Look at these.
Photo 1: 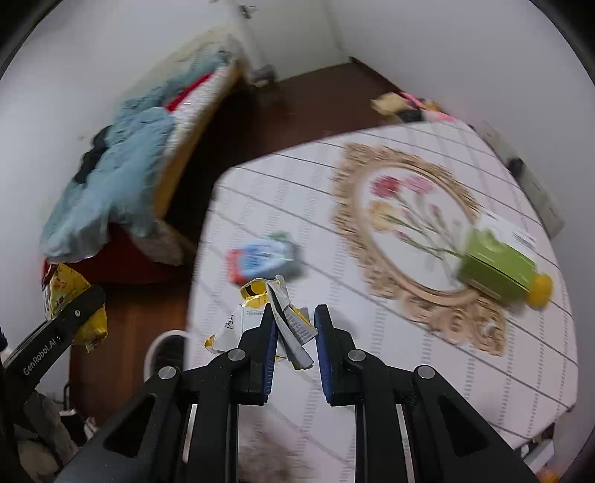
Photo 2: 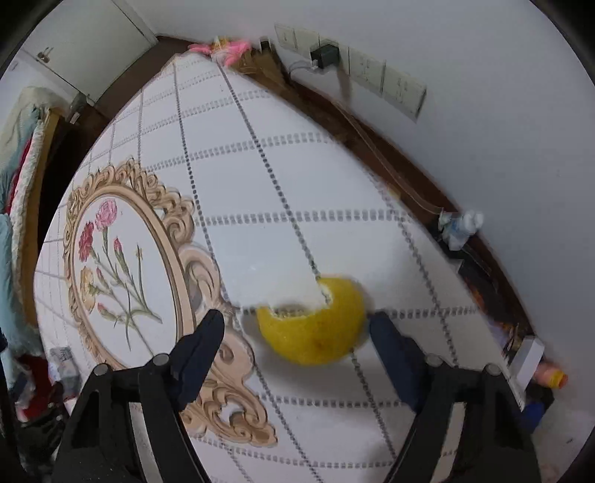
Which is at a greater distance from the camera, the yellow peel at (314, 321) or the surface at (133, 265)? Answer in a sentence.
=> In terms of distance to the camera, between the yellow peel at (314, 321) and the surface at (133, 265) the larger belongs to the surface at (133, 265).
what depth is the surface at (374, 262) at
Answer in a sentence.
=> Relative to the camera, the surface at (374, 262) sits at a depth of 123 millimetres.
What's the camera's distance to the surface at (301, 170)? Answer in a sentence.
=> The camera sees the surface at (301, 170) at a depth of 140 millimetres.
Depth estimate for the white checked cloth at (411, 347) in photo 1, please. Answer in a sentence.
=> The estimated depth of the white checked cloth at (411, 347) in photo 1 from the camera is 202 millimetres.
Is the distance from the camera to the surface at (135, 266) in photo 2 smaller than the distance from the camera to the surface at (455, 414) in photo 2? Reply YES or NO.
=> NO
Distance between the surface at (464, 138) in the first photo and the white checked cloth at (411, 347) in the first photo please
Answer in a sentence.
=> The 3D distance between the surface at (464, 138) in the first photo and the white checked cloth at (411, 347) in the first photo comes to 381 millimetres.
